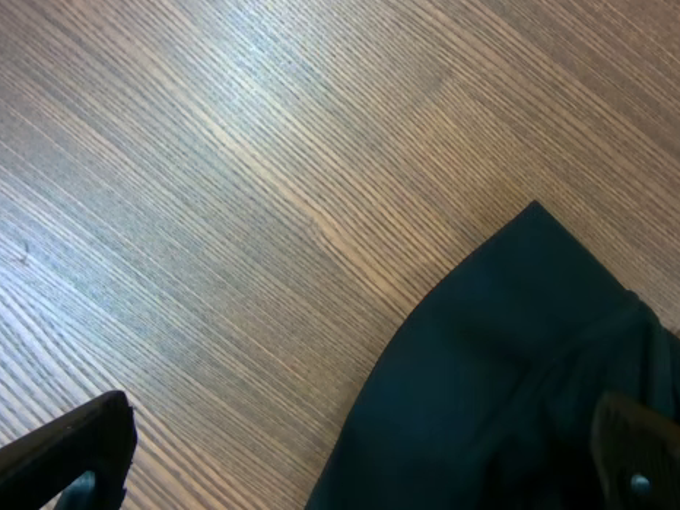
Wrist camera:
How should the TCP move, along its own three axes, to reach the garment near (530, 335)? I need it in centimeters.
Go 8 centimetres right, 6 centimetres down and 11 centimetres forward.
